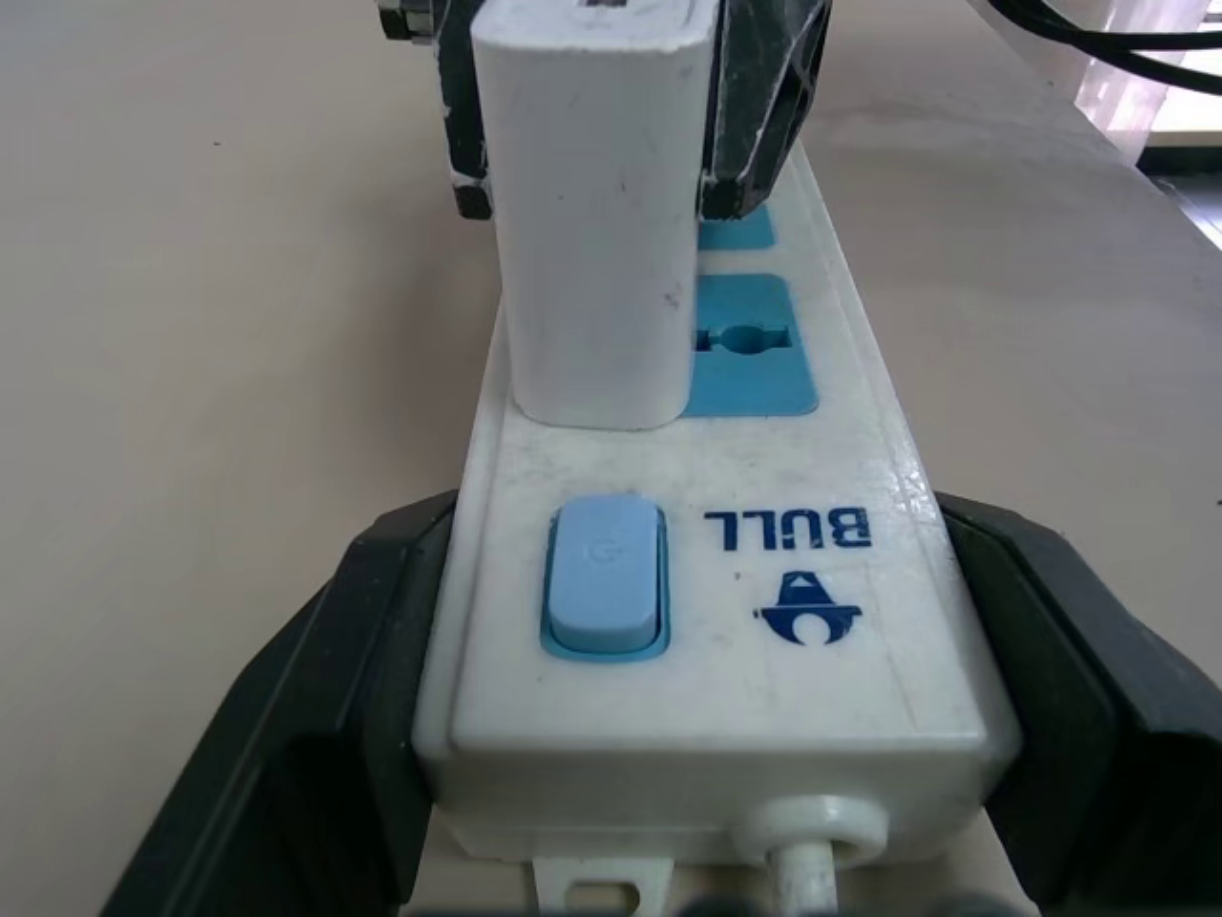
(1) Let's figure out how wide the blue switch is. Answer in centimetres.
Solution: around 1.2cm
